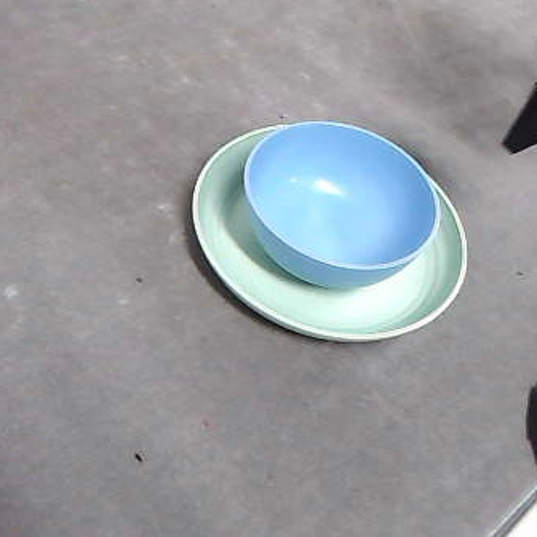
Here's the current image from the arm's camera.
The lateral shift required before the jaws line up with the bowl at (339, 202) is 5.7 cm right.
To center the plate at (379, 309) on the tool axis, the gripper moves 7.9 cm right and 15.2 cm down.
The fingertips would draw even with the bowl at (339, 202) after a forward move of 41.3 cm.
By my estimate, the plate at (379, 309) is 49.6 cm from the camera.
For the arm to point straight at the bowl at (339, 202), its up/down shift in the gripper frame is 9.8 cm down.
